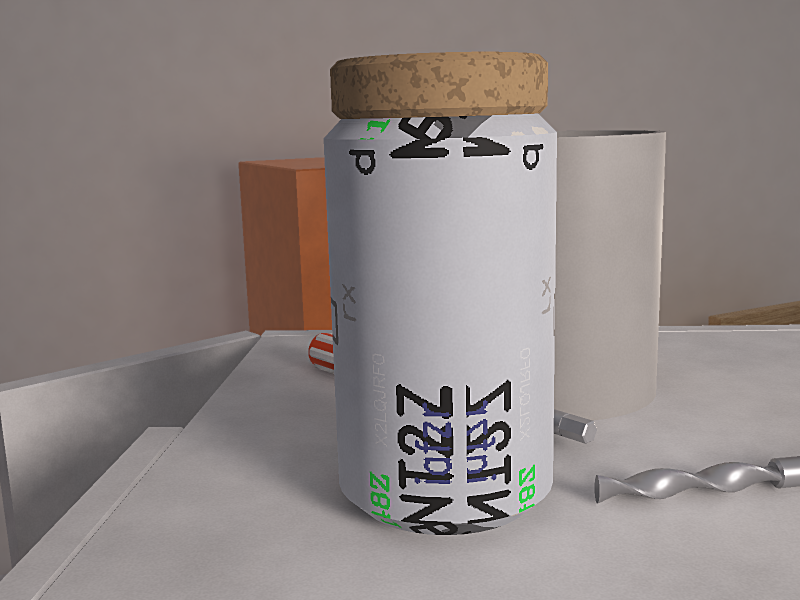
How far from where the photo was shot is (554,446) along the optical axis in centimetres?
29.2

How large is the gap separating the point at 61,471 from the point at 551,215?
273mm

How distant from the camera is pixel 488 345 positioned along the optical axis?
0.22m

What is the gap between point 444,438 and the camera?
0.725 ft

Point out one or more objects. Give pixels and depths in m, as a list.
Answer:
- jar (442, 286): 0.212 m

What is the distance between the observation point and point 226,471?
27.9 centimetres

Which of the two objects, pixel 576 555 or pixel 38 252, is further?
pixel 38 252

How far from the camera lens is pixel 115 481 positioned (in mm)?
274

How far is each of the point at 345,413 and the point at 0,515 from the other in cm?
314.5

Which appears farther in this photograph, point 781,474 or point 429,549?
point 781,474

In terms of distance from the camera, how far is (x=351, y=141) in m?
0.21

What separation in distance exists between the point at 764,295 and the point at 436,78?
143.17 inches

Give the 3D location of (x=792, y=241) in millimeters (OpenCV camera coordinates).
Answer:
(1599, -238, 3503)

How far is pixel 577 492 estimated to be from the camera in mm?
257

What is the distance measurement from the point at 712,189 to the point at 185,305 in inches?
80.95

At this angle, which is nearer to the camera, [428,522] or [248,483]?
[428,522]

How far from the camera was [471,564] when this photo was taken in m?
0.22

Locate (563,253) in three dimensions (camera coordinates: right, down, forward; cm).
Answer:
(5.7, -1.6, 30.2)
